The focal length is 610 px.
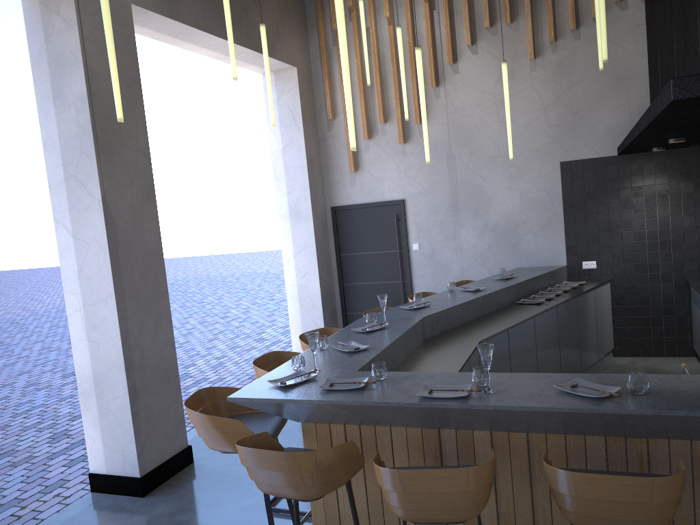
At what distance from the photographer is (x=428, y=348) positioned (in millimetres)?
4568

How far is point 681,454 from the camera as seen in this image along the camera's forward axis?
8.61 feet

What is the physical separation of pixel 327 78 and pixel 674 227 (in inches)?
176

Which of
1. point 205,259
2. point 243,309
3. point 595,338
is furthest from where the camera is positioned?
point 205,259

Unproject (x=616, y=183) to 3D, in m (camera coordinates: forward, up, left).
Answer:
(6.79, 0.88, -2.98)

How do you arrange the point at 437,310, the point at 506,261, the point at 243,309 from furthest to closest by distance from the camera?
the point at 243,309 > the point at 506,261 > the point at 437,310

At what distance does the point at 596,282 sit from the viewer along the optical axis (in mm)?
6753

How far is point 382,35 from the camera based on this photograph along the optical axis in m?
7.56

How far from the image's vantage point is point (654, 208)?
668 centimetres

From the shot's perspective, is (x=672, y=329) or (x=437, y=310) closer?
(x=437, y=310)

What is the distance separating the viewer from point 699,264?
21.6 feet

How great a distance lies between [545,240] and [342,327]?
9.49 feet

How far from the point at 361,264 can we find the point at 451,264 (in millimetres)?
1205

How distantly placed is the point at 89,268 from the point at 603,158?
5.44 meters

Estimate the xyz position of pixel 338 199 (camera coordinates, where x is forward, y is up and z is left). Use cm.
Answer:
(805, 83, 15)

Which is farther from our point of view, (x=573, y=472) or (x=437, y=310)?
(x=437, y=310)

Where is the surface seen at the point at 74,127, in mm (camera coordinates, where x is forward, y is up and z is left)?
(4434, 988, 2013)

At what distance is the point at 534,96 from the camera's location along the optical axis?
700 centimetres

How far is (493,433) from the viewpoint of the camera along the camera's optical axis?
292 cm

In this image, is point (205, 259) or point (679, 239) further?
point (205, 259)

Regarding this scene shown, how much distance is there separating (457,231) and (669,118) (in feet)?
15.3

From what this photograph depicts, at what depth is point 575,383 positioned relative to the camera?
2.85 metres

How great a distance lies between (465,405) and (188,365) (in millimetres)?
6915
